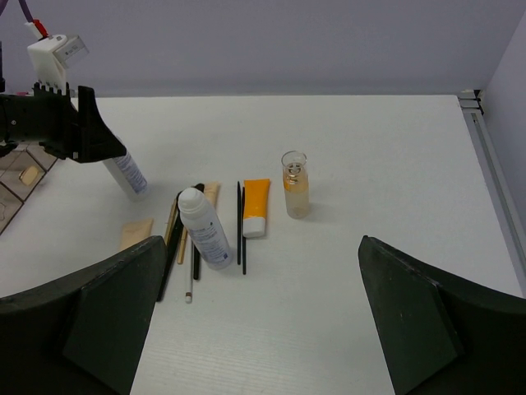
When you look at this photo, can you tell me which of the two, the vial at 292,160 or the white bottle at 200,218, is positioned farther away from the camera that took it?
The vial.
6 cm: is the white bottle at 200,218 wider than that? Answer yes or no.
No.
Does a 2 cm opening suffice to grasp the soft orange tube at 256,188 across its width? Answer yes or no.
No.
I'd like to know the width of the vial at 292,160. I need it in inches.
1.4 in.
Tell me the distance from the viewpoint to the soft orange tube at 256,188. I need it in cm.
54.7 cm.
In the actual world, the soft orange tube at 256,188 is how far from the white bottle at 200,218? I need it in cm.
18.3 cm.
